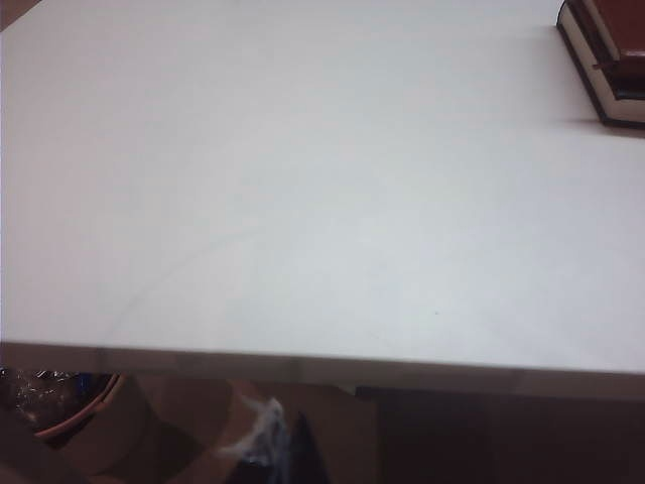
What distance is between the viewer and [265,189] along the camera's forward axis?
268 millimetres

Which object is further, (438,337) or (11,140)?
(11,140)

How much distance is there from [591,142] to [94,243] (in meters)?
0.309

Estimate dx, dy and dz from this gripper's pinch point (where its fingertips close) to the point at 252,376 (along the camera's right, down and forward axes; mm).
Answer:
(-26, 21, 108)

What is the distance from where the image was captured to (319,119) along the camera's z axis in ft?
1.049

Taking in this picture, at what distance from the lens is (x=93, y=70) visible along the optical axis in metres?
0.364

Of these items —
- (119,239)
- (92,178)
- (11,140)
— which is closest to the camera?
(119,239)

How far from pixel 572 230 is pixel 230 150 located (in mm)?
207

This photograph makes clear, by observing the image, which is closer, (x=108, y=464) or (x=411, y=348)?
(x=411, y=348)

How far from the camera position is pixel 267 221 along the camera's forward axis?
0.250 m

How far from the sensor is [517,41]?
40.9 centimetres

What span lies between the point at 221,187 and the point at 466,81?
0.701 ft

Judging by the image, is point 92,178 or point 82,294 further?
point 92,178

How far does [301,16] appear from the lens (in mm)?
440

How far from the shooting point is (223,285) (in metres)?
0.219

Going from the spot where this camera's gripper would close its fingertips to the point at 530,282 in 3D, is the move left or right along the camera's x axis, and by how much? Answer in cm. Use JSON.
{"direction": "right", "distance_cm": 10.6}

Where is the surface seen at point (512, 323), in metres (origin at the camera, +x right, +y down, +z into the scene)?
(0.081, 0.036, 0.207)

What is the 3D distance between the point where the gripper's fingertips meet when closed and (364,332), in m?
0.110

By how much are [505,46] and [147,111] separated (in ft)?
0.992

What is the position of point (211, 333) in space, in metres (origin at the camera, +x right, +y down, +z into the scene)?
(-0.053, 0.040, 0.201)

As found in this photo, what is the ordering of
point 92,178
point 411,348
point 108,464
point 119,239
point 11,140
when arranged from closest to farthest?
point 411,348 → point 119,239 → point 92,178 → point 11,140 → point 108,464

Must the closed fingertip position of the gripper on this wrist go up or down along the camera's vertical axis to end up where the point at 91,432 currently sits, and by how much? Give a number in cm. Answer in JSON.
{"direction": "down", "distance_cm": 26.6}

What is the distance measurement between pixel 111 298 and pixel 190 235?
0.164ft

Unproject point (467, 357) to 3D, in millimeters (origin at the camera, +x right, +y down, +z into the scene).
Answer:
(58, 48, 194)

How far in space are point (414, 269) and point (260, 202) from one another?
0.314 feet

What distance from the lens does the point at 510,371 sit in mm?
193

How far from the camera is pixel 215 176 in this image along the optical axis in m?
0.275
